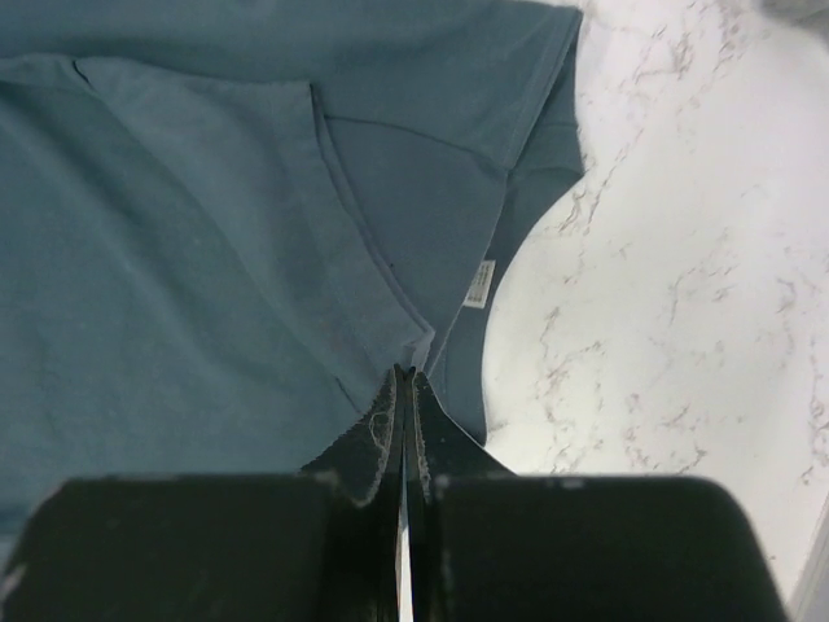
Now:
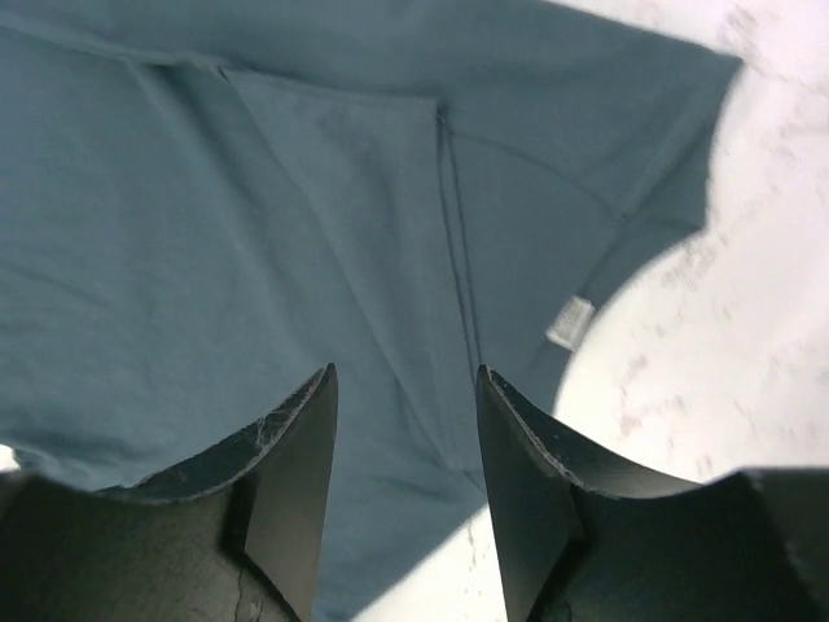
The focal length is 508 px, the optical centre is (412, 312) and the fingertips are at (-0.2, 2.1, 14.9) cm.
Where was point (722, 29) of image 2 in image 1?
out of view
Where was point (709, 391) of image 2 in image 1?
[621, 331]
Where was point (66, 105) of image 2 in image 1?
out of view
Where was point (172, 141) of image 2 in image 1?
[38, 171]
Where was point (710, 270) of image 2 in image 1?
[598, 212]
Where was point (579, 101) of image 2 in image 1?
[442, 68]
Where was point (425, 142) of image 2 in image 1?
[303, 121]
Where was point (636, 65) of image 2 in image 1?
[487, 28]
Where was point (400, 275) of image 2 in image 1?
[307, 265]
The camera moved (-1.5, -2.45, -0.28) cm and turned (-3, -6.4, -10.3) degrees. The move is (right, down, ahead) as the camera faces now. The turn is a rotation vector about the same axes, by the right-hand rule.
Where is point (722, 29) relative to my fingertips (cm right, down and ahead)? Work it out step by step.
In image 1: out of view, so can't triangulate
Depth by eye: about 24.7 cm
Right of the camera: about 15.3 cm
Down from the camera: about -14.0 cm
Offset = (right, down, depth) - fingertips = (15.3, -14.0, 24.7) - (-0.2, 2.1, 14.9) = (15.5, -16.1, 9.8) cm
If I closed now, would that point be between the fingertips? no
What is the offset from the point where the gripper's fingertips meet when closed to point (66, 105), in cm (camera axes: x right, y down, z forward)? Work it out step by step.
In image 1: out of view, so can't triangulate
Depth by eye: about 28.0 cm
Right of the camera: about -19.3 cm
Down from the camera: about -11.6 cm
Offset = (right, down, depth) - fingertips = (-19.3, -11.6, 28.0) - (-0.2, 2.1, 14.9) = (-19.1, -13.7, 13.1) cm
If I closed now, would that point be between the fingertips? no
